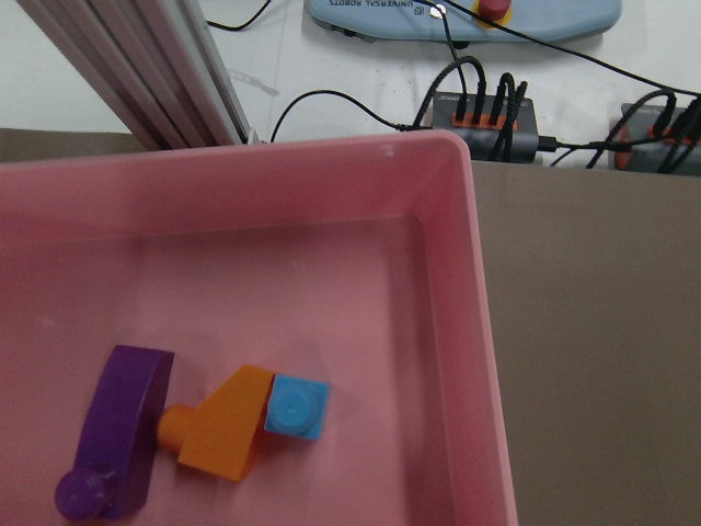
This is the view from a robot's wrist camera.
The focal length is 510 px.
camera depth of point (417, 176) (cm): 30
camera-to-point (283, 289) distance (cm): 34
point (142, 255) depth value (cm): 35
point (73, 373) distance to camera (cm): 33
